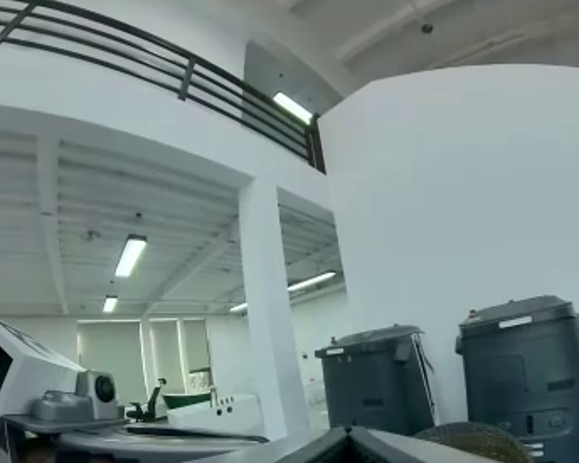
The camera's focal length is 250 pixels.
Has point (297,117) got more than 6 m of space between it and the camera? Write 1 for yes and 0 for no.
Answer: 0
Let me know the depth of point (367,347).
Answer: 1.14 m.
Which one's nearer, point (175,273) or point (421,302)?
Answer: Point (421,302).
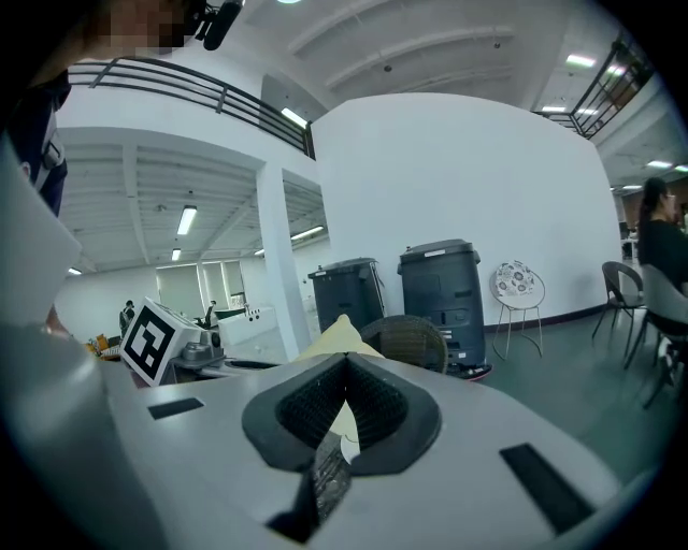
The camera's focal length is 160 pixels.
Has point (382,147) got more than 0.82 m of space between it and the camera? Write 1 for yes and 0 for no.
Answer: 1
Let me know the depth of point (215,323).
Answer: 4.32 m.
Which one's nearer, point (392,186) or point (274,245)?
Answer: Point (274,245).
